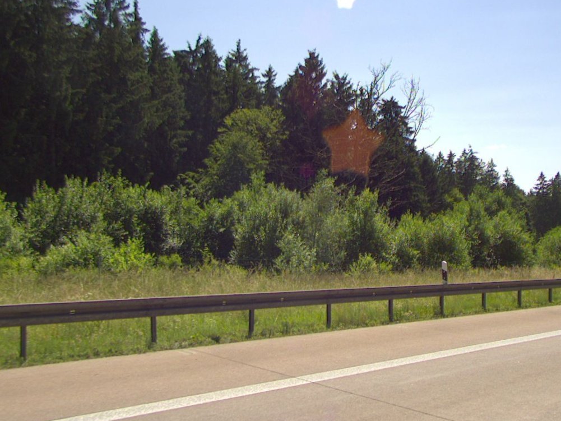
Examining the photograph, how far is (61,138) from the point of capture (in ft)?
132

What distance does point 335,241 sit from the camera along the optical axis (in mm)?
37361

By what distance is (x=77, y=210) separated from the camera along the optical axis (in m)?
34.1

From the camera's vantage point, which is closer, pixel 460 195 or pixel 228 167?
pixel 228 167

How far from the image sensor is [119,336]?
30.1 ft

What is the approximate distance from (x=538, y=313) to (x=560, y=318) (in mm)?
1219

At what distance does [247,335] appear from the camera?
392 inches

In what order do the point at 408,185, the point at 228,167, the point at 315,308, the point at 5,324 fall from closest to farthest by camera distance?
the point at 5,324 < the point at 315,308 < the point at 228,167 < the point at 408,185

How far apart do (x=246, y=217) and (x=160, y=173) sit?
70.9 feet

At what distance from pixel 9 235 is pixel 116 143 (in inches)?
897

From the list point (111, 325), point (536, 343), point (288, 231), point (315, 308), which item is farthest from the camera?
point (288, 231)

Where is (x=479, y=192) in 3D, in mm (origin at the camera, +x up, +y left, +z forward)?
(1979, -22078, 61224)

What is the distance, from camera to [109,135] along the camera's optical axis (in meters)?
47.6

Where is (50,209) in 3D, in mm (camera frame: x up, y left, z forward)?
(30, 13241, 32634)

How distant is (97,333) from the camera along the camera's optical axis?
9.73 m

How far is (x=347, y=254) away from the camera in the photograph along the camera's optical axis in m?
40.8

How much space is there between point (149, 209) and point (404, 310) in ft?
87.9

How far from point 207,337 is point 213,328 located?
76 cm

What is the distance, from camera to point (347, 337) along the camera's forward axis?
962 cm

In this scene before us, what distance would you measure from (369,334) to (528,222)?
179 ft

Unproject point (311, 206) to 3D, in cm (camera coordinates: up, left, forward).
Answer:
(22, -195, 3491)

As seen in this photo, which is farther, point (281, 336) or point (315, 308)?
point (315, 308)

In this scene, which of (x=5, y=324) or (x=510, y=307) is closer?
(x=5, y=324)
